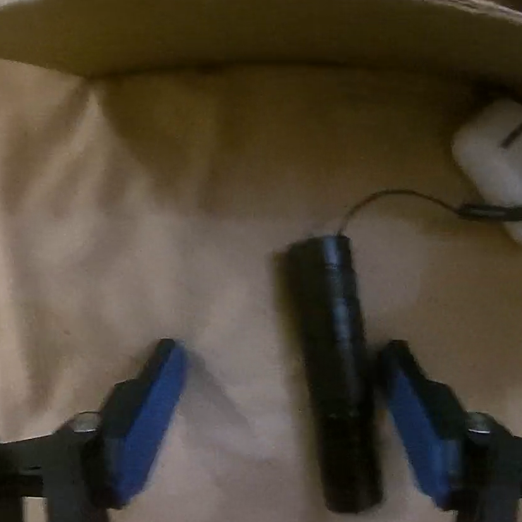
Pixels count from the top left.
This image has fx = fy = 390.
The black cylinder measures nineteen millimetres across.
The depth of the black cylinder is one hundred six millimetres.
